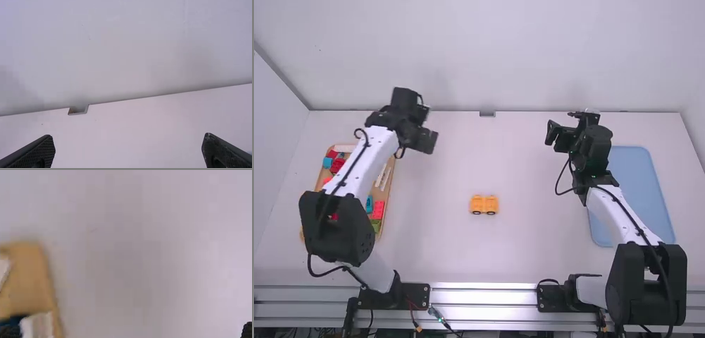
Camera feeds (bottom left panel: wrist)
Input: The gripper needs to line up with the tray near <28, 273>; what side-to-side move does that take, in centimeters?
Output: 12.9 centimeters left.
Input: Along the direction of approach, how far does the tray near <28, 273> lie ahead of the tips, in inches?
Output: Approx. 7.3 inches.
